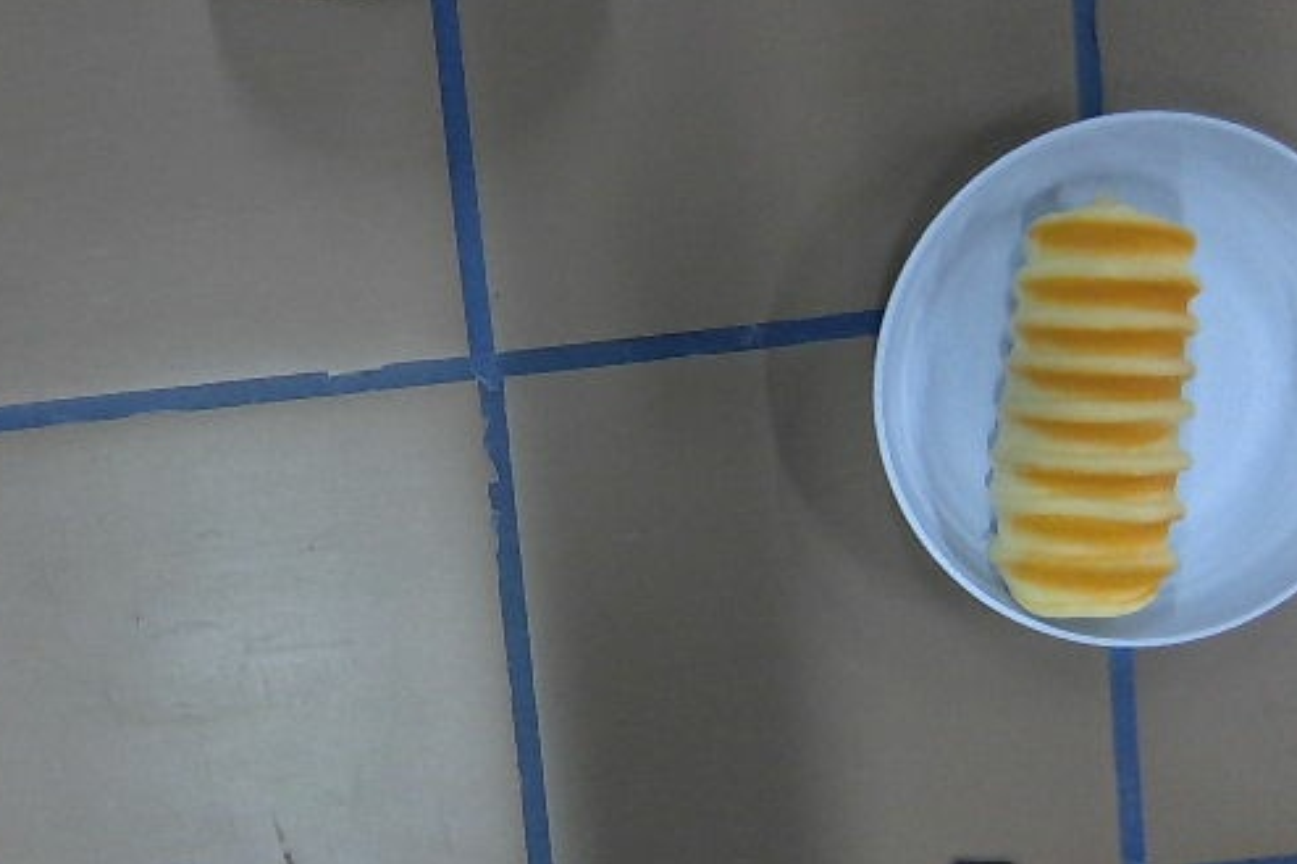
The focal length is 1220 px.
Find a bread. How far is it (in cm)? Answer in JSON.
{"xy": [1085, 460], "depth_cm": 43.5}
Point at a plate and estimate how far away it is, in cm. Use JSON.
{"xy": [1203, 172], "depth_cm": 45.8}
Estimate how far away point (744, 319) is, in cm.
47.7
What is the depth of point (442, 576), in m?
0.488
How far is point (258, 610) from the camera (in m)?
0.491
